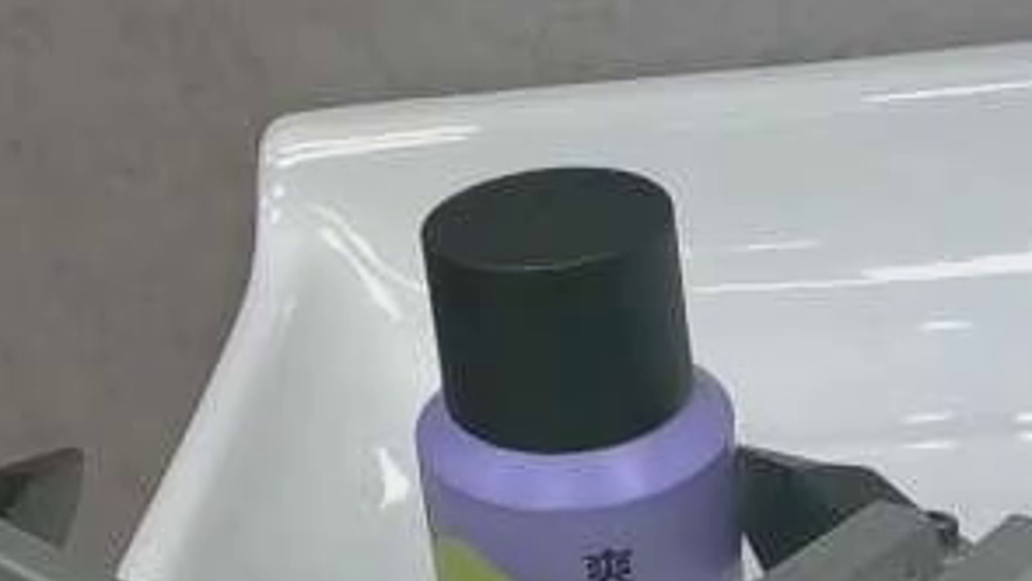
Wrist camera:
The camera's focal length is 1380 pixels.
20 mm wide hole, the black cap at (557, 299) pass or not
no
